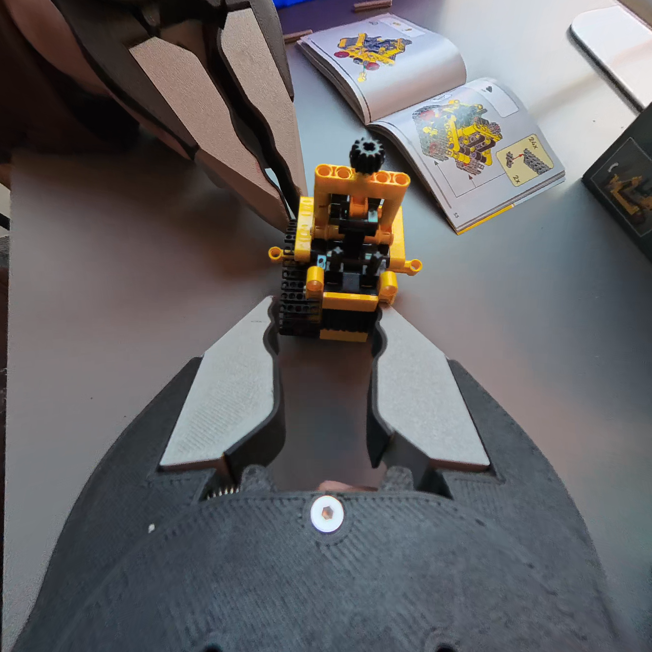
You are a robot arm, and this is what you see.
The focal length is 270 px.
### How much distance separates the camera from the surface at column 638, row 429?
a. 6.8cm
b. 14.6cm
b

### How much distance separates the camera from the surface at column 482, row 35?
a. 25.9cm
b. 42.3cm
a

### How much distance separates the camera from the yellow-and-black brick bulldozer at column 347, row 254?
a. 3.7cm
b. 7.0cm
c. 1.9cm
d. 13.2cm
d

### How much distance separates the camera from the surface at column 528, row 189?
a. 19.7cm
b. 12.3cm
a

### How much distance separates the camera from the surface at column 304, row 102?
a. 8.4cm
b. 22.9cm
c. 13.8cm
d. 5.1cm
b

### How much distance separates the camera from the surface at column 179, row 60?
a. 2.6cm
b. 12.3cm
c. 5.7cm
b

